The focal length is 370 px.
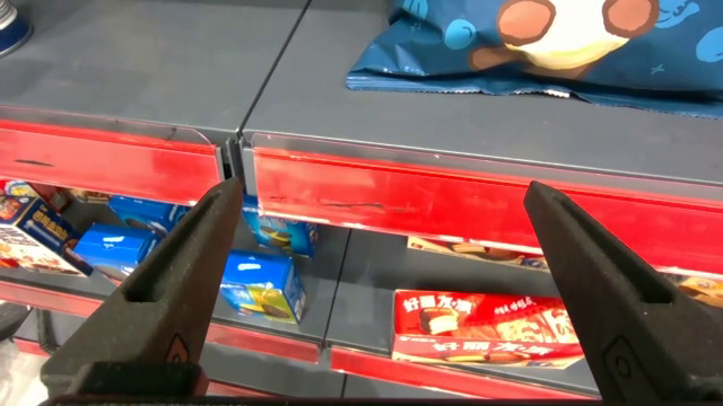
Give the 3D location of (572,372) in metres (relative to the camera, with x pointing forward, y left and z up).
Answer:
(0.505, -0.294, -0.235)

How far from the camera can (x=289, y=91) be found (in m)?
0.220

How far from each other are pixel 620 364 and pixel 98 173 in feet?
0.893

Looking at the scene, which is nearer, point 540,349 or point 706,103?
point 706,103

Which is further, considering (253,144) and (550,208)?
(253,144)

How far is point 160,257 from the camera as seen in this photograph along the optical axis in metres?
0.083

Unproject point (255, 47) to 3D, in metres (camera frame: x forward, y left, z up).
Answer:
(0.247, 0.070, 0.105)

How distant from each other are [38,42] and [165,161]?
0.522 feet

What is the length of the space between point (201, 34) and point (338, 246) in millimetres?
421

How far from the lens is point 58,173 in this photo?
9.25 inches

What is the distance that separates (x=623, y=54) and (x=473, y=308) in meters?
0.347

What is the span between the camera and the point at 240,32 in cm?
25.9

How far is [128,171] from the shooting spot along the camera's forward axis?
225 millimetres

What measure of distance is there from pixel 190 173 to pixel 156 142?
0.97 inches

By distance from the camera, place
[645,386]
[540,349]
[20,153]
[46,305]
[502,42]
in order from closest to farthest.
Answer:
[645,386]
[502,42]
[20,153]
[540,349]
[46,305]

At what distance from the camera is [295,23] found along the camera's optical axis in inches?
10.31

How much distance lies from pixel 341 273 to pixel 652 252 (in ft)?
1.509

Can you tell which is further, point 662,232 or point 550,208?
point 662,232

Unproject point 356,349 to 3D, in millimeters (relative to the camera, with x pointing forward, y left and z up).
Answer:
(539, 5, -215)

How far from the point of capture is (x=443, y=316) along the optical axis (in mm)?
453

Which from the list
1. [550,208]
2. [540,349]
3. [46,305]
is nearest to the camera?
[550,208]

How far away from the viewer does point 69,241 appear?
567 mm

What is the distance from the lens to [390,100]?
0.212m
